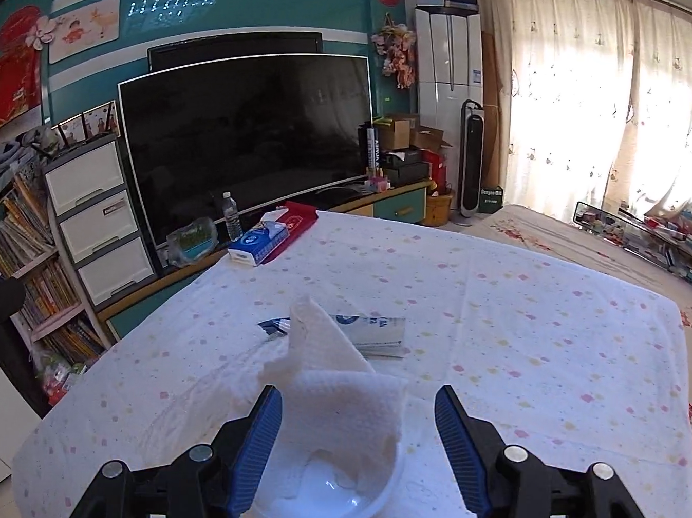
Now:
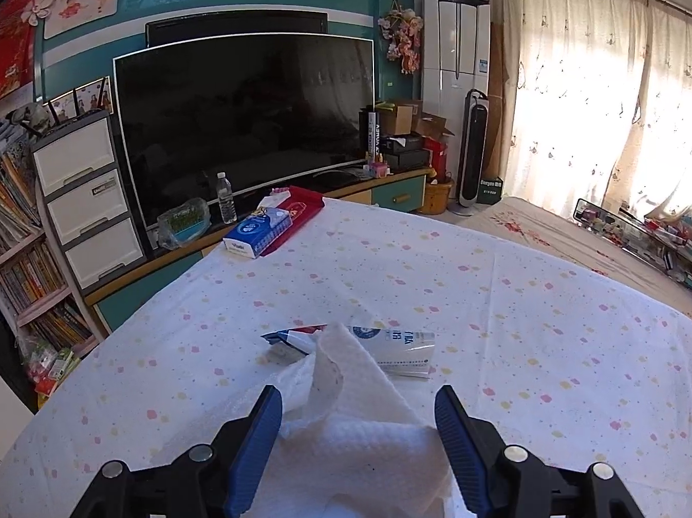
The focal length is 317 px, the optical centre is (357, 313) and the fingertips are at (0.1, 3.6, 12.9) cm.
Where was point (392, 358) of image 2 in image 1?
[368, 340]
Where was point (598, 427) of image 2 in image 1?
[568, 400]
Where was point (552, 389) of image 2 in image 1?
[521, 365]
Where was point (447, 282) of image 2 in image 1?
[426, 279]
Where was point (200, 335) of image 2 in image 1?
[208, 330]
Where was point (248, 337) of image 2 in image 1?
[248, 330]
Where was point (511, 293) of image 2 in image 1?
[486, 285]
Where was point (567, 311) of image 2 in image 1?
[540, 298]
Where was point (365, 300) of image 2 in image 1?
[350, 296]
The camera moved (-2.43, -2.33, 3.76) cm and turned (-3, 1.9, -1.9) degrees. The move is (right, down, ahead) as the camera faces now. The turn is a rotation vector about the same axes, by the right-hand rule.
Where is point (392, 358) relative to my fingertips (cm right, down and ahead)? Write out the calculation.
Match in image 1: (368, 340)
Lens distortion: small
Corrected for the turn = (368, 340) rotated by (3, -1.9, 1.9) degrees = (357, 324)
Disparity in x = 357 − 392 = -35 px
Pixels from centre = 357 − 357 = 0 px
Depth = (focal length × move right − pixels from centre × move ahead) ÷ disparity = (317 × (-2.43) − 0 × 3.76) ÷ (-35) = (-770.31 − 0) ÷ (-35) = -770.31 ÷ (-35) = 22.0 cm
Right of the camera = (x − centre x) × depth ÷ focal length = (392 − 357) × 22.0 ÷ 317 = 2.4 cm
Down from the camera = (y − centre y) × depth ÷ focal length = (358 − 313) × 22.0 ÷ 317 = 3.1 cm
Offset = (right, down, depth) − fingertips = (2.4, 3.1, 22.0) − (0.1, 3.6, 12.9) = (2.3, -0.5, 9.1) cm
Between the fingers? no
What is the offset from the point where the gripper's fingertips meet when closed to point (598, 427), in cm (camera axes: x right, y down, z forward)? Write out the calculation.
Match in image 1: (568, 400)
Lens distortion: too large to triangulate
Depth ≈ 17.8 cm
Right of the camera ≈ 18.5 cm
Down from the camera ≈ 8.8 cm
Offset = (right, down, depth) − fingertips = (18.5, 8.8, 17.8) − (0.1, 3.6, 12.9) = (18.4, 5.2, 4.9) cm
Between the fingers? no
